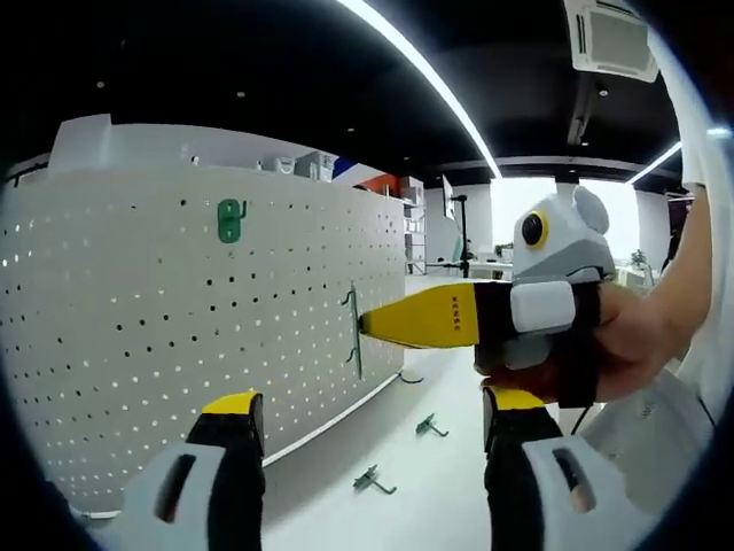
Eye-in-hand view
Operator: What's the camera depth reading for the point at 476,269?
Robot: approx. 3.41 meters
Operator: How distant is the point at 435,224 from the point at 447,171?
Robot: approx. 1.31 meters
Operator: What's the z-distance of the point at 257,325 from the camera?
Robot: approx. 0.24 meters
